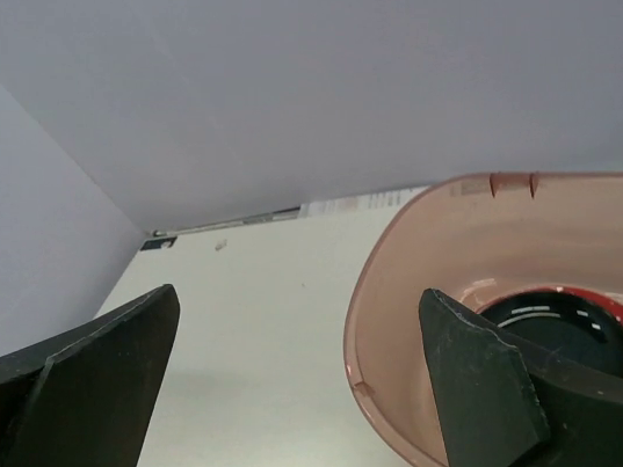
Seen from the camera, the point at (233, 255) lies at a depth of 89.8 centimetres.
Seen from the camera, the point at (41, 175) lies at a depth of 94.5 centimetres.
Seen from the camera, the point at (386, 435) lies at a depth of 35.1 centimetres.
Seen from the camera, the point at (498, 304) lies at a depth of 46.0 centimetres.
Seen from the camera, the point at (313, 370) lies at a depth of 62.0 centimetres.
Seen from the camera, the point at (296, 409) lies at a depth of 58.9 centimetres.
